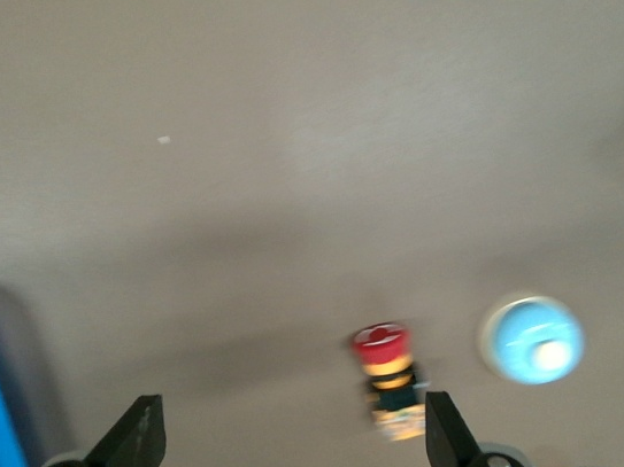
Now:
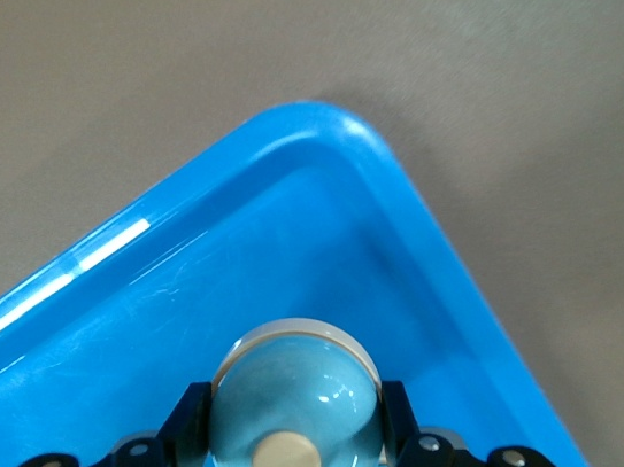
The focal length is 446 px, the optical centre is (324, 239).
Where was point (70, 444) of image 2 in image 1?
out of view
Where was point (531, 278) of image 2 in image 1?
[76, 419]
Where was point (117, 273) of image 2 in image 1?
out of view
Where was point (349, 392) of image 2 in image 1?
out of view
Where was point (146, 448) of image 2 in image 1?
on the gripper
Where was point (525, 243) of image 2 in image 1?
[77, 399]
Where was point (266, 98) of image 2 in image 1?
out of view
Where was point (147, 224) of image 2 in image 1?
out of view
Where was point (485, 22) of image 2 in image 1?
[81, 273]
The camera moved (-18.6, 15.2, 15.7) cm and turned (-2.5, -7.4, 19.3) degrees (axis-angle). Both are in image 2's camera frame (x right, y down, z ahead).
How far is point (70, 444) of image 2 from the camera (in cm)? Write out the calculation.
In image 1: out of view, so can't triangulate
Depth by eye ~ 21.9 cm
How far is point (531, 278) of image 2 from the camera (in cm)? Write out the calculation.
In image 1: (76, 419)
Lens distortion: small
Corrected for the turn = (76, 419) rotated by (2.5, 7.4, -19.3) degrees = (213, 446)
Disparity in x = 213 - 531 = -318 px
Pixels from centre = 213 - 324 = -111 px
Depth = (focal length * move right - pixels from centre * move ahead) / disparity = (446 * (-18.6) - (-111) * 15.7) / (-318) = (-8295.6 - (-1742.7)) / (-318) = -6552.9 / (-318) = 20.6 cm
